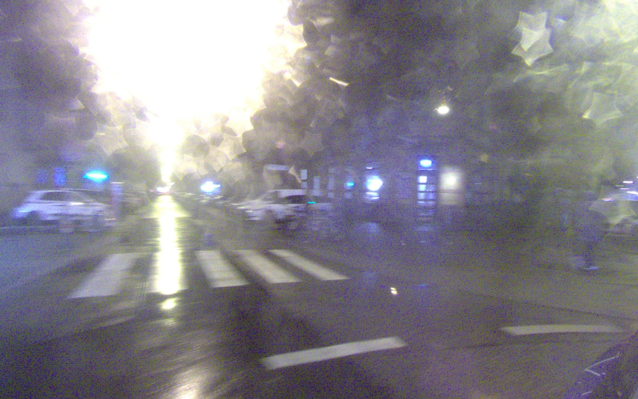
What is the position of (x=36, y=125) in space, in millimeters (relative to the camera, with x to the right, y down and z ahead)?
(-18070, -4543, 22136)

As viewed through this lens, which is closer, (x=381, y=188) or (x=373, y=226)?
(x=373, y=226)

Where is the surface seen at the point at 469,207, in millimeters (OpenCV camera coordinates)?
(8022, 403, 18461)

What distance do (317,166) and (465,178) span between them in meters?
13.3

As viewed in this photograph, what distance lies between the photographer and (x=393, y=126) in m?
19.2

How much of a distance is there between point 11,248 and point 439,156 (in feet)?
59.1

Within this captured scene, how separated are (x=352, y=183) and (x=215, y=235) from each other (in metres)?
12.2

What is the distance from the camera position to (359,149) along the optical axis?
2242cm

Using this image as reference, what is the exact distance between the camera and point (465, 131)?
60.6ft

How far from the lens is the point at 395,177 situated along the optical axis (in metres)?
19.1

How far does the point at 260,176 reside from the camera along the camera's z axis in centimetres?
4552

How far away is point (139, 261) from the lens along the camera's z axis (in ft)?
25.4

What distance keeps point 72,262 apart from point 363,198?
1687 centimetres

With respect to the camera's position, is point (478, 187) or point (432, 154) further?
point (478, 187)

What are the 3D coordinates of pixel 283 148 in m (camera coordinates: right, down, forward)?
(-3.70, -5.15, 36.61)

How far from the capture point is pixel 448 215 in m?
18.2

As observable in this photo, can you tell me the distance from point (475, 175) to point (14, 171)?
2769cm

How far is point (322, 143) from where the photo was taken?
90.4ft

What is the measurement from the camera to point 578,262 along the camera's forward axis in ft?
24.5

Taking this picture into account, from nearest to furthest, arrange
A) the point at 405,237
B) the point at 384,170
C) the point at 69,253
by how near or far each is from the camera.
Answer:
the point at 69,253 → the point at 405,237 → the point at 384,170

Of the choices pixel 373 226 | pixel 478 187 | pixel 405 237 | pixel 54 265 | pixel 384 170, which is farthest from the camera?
pixel 478 187

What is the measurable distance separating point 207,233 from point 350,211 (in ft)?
38.4

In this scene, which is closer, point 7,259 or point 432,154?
point 7,259
